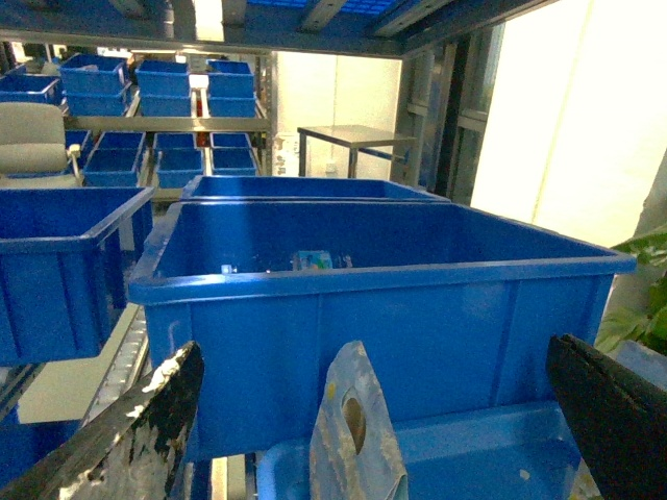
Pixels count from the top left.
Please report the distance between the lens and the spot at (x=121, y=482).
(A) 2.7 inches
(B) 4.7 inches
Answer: A
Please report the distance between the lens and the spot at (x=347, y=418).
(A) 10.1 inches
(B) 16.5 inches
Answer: A
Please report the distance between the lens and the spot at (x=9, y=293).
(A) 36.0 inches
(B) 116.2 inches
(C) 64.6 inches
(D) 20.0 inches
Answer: D
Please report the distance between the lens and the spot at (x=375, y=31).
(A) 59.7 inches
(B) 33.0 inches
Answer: B
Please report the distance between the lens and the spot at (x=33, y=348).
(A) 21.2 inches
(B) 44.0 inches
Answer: A
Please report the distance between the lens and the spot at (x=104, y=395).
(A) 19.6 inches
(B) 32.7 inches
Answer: A
